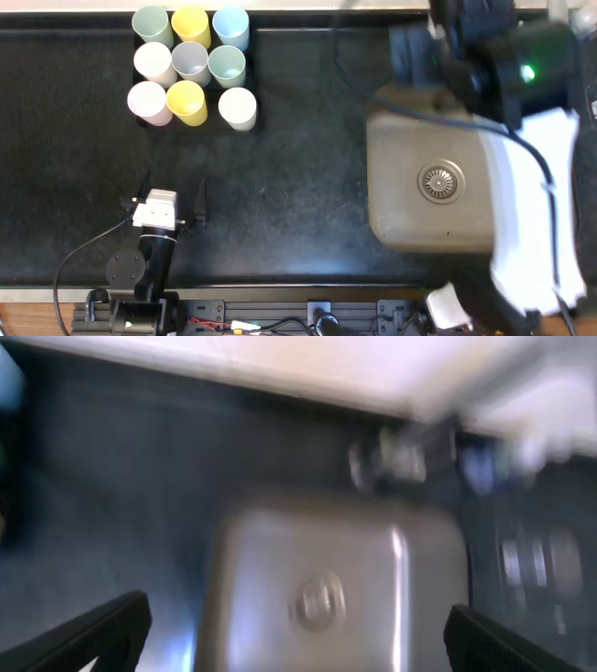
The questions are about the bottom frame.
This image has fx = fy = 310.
(1) The faucet seen at (401,457) — how far ahead of the fingertips along the approach axis? In centimetres, please. Roughly is fine. Spell it out.
Solution: Thirty-five centimetres
(2) what sideways move puts the gripper in line with the faucet seen at (401,457)? In centimetres, please. Roughly is fine. Spell it out.
Solution: Right by fourteen centimetres
